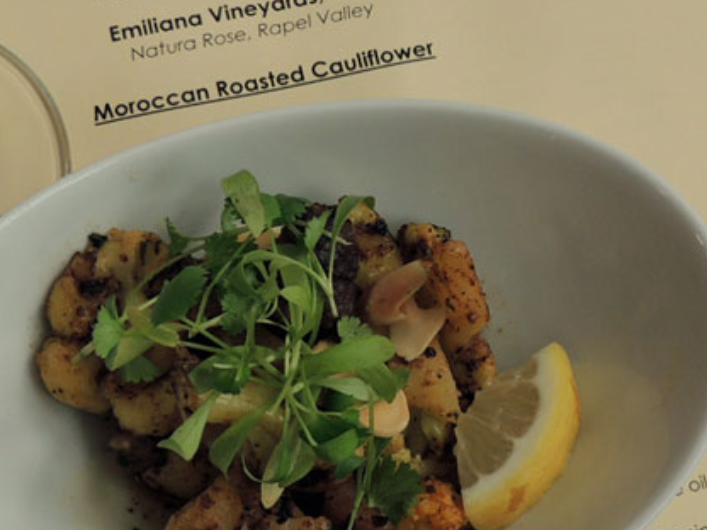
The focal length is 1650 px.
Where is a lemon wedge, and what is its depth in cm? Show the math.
Pixel: (517, 439)
Edges: (475, 527), (559, 345)
Size in the image = √((559 - 475)² + (527 - 345)²) = 200 px
Physical size ≈ 4.1 cm
Distance from the camera = focal length · physical size / size in the image = 1650 · 4.1 / 200 = 33.8 cm
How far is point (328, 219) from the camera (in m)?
0.342
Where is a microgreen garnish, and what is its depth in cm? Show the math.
Pixel: (269, 345)
Edges: (170, 223), (391, 518)
Size in the image = √((391 - 170)² + (518 - 223)²) = 369 px
Physical size ≈ 7.3 cm
Distance from the camera = focal length · physical size / size in the image = 1650 · 7.3 / 369 = 32.6 cm
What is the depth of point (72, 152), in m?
0.391
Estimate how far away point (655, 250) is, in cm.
34.5
